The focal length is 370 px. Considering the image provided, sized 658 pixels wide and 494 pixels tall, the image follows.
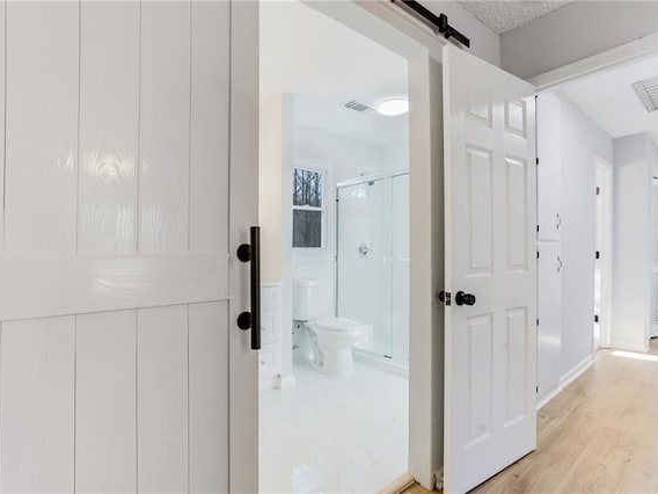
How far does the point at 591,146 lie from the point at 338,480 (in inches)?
152

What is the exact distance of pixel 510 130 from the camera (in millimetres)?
1993

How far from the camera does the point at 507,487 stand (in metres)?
1.78

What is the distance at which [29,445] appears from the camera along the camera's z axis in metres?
0.79

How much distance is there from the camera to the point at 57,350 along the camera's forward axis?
32.3 inches

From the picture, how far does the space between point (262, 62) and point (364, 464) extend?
8.42 ft

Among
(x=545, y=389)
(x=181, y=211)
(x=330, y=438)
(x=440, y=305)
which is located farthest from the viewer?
(x=545, y=389)

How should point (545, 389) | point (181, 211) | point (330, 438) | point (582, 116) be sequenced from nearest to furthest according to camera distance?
point (181, 211) < point (330, 438) < point (545, 389) < point (582, 116)

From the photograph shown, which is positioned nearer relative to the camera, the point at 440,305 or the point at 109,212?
the point at 109,212

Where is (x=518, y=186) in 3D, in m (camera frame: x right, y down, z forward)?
(1.02, -0.33, 2.01)

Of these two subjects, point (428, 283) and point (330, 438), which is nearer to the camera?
point (428, 283)

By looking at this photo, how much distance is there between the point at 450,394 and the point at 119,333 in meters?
1.35

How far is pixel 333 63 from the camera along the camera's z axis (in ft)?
8.30

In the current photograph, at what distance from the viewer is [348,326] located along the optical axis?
3.29 m

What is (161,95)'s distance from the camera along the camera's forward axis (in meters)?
0.97

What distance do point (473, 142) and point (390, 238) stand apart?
1979 mm

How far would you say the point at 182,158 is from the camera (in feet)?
3.31

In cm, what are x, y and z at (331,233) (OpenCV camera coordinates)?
(3, -15, 415)

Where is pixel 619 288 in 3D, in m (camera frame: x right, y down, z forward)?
(3.34, 0.47, 4.35)

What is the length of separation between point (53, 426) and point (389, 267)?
10.3 feet

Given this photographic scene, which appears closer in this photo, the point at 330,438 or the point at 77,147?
the point at 77,147

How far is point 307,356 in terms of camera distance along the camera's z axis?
3.78 m

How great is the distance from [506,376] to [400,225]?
1910mm
